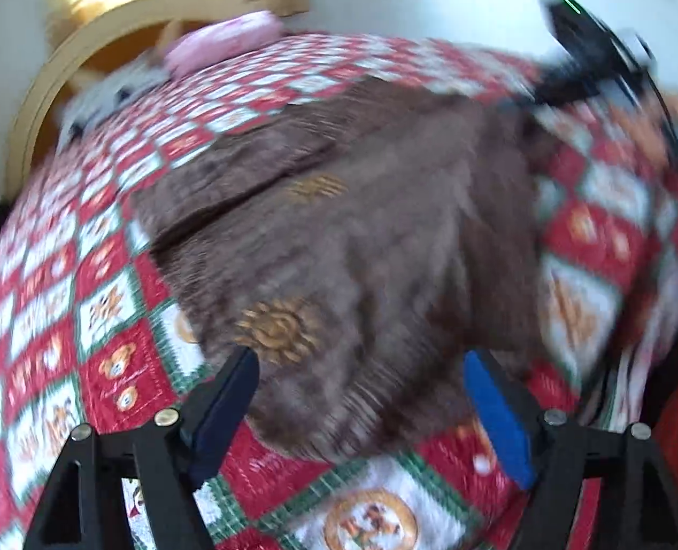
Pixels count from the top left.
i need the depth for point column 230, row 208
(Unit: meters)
0.33 meters
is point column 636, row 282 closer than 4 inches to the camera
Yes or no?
No
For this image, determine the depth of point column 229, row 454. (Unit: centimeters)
17 centimeters
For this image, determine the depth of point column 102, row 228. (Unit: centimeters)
38 centimeters
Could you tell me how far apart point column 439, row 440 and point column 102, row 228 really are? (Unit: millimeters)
481 millimeters
